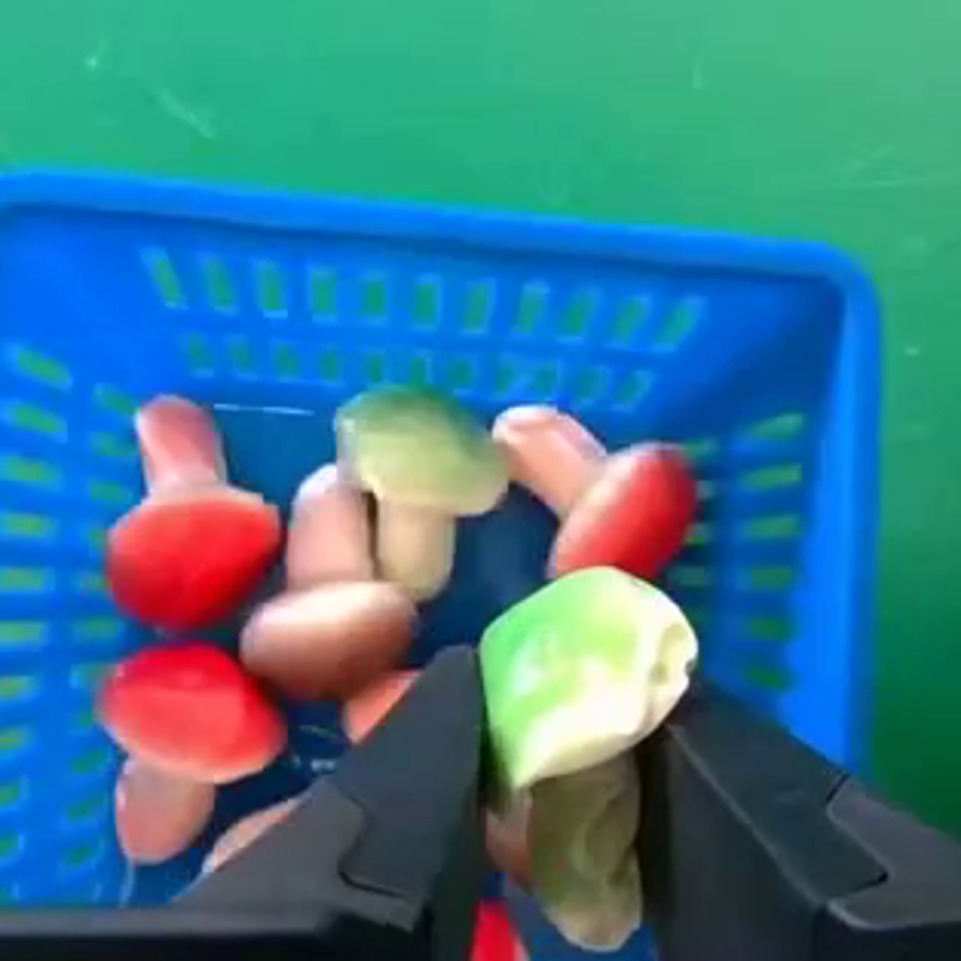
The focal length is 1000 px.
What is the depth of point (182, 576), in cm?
14.5
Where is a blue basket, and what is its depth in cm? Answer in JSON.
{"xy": [255, 301], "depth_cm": 13.8}
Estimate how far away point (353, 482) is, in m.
0.15
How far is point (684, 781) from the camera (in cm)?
8.3
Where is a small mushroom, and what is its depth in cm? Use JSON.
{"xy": [417, 454], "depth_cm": 14.8}
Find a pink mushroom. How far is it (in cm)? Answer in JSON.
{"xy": [188, 555], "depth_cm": 14.4}
